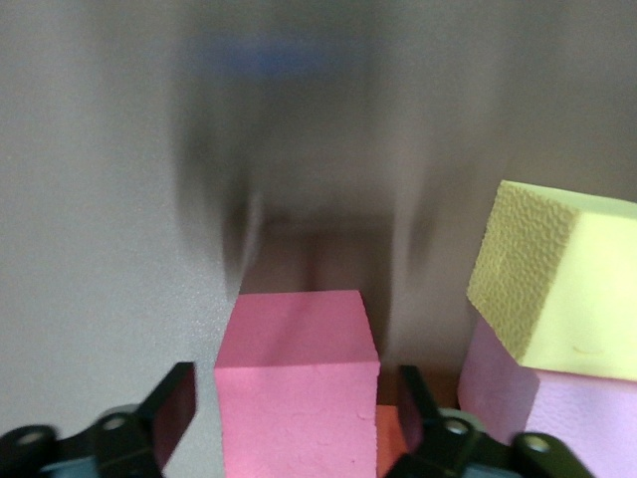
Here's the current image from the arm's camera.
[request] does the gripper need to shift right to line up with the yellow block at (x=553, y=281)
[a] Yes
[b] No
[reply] a
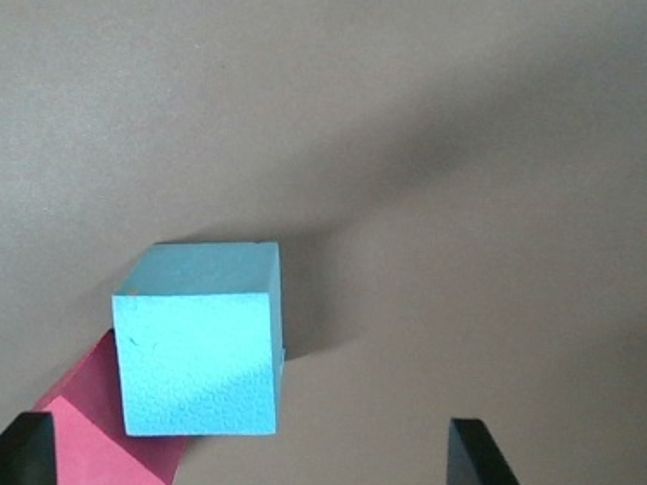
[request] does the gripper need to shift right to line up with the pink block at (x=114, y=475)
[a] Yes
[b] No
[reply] b
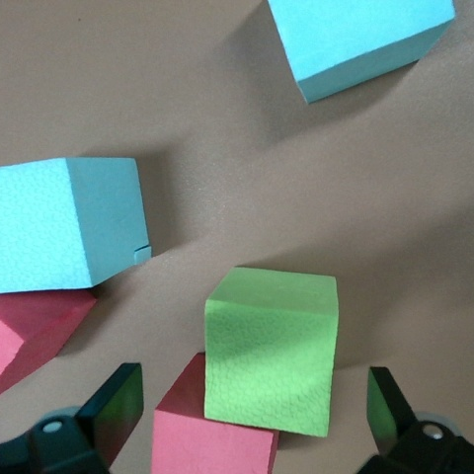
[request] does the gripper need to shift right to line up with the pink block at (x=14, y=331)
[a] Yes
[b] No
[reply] b
